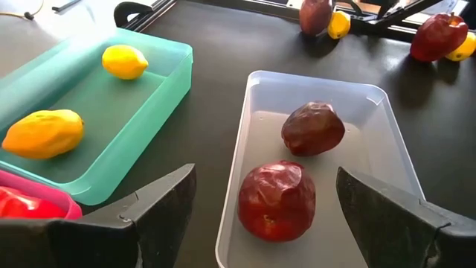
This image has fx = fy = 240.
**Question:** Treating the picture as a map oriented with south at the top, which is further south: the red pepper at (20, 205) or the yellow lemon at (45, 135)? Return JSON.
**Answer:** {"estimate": "the yellow lemon"}

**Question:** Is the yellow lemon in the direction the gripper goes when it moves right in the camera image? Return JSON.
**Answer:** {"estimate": "no"}

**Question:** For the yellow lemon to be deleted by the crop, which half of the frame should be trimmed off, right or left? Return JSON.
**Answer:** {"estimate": "left"}

